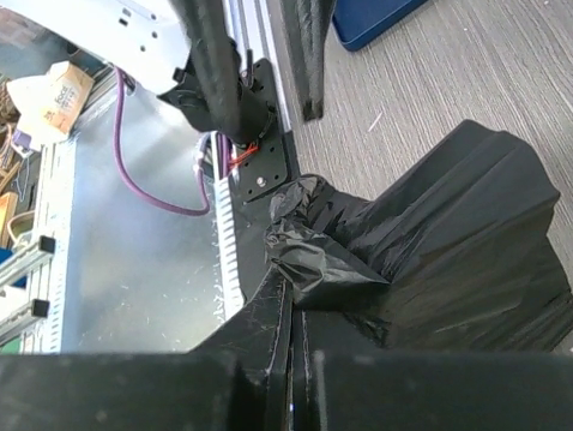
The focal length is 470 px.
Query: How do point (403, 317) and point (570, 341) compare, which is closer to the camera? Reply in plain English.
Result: Point (403, 317) is the nearer one.
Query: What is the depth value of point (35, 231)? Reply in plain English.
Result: The camera is 87.5 cm from point (35, 231).
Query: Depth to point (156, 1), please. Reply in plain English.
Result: Around 76.3 cm.
